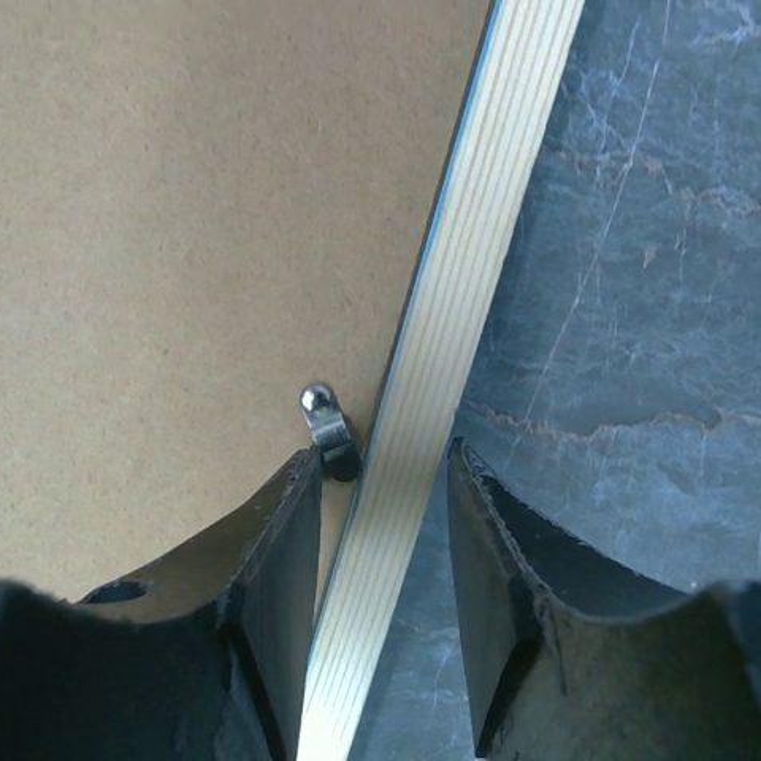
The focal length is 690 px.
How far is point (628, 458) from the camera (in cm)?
16.5
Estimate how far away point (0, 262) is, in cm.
14.1
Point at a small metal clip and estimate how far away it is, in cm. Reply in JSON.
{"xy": [327, 420], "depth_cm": 15.1}
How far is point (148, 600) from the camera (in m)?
0.069
